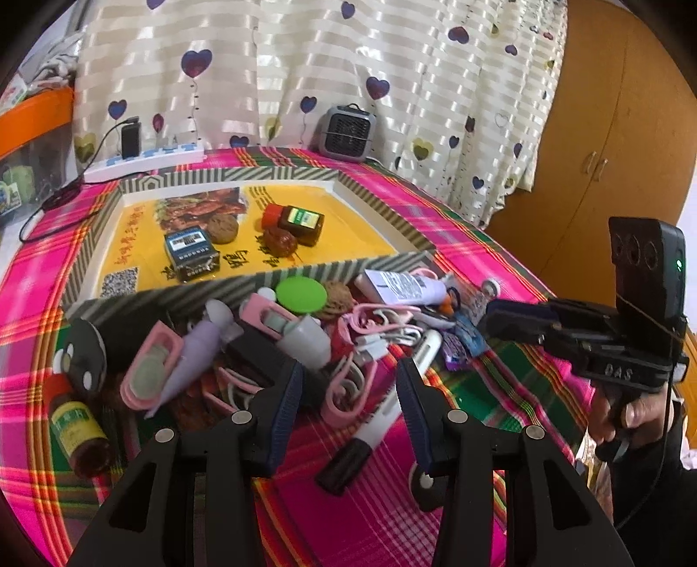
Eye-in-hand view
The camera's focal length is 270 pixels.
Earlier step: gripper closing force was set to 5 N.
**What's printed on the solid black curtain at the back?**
It's not black; it's whitish with hearts.

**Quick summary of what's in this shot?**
A gripper reaches over a cluttered table with a pile of small items in front of a shallow tray, while a hand holds another gripper device at the right.

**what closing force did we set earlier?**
The closing force was set to 5 N.

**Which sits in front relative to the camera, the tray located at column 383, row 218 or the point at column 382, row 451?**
the point at column 382, row 451

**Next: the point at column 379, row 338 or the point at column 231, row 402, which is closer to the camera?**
the point at column 231, row 402

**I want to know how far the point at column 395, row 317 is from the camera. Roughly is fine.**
18 cm

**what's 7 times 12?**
It's 84.

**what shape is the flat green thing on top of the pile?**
It's round, like a disc.

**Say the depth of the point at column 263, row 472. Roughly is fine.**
7 cm

